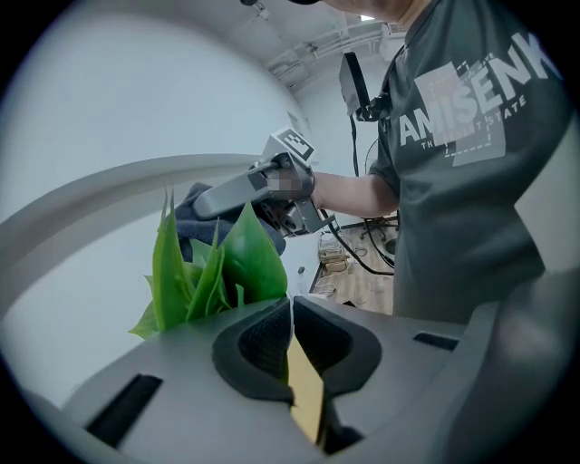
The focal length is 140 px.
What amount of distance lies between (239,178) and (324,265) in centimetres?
189.2

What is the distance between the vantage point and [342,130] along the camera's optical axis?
2.02 m

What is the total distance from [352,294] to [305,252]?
696 millimetres

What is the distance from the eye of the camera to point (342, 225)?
2.64m

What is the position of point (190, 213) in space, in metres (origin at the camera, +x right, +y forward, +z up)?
(-0.092, 0.110, 0.018)

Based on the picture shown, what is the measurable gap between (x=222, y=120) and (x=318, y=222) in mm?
859

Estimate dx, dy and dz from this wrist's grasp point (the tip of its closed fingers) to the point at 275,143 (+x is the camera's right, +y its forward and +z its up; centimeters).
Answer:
(-2.6, 5.0, 17.0)

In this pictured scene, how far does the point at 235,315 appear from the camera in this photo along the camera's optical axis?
75 mm

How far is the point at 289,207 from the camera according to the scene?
0.18 m

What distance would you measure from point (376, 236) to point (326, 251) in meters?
0.97

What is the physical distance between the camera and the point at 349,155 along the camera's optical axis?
213.9 cm

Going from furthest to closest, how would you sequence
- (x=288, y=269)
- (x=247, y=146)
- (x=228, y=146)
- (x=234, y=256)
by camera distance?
(x=288, y=269)
(x=247, y=146)
(x=228, y=146)
(x=234, y=256)

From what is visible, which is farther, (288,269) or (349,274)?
(349,274)

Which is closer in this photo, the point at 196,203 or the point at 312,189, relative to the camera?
the point at 196,203

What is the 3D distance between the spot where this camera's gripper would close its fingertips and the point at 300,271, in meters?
1.31

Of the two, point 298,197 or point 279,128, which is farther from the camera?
point 279,128

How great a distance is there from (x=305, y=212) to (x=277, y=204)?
40 mm

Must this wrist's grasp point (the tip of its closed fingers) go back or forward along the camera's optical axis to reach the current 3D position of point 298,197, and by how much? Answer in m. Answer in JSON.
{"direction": "forward", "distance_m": 0.065}

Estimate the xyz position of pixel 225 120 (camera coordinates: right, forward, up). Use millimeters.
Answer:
(-377, 620, 662)

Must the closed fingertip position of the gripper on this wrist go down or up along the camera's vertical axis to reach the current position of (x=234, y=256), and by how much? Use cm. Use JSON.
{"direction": "up", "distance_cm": 3.3}

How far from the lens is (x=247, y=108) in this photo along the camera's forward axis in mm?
813

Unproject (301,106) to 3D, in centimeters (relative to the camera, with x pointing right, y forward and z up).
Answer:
(23.4, 211.8, 250.1)

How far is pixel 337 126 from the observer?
201.9 cm

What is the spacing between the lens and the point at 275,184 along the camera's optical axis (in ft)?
0.51

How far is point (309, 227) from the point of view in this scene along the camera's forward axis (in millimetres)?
184

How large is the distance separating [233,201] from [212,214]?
0.075 feet

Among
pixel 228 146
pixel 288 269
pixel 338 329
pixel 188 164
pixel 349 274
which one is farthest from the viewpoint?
pixel 349 274
